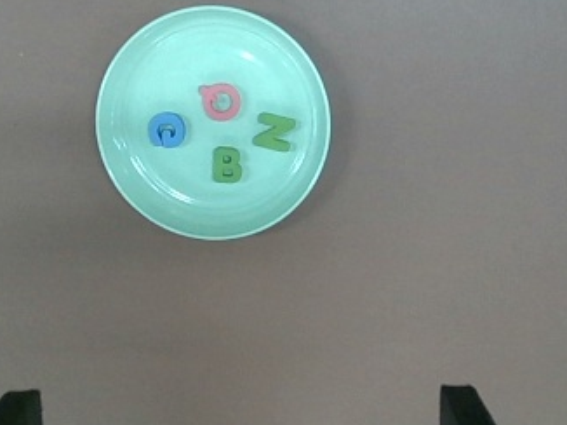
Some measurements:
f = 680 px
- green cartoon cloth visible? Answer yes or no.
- no
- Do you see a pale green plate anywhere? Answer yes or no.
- yes
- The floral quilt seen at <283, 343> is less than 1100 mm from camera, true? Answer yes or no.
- not found
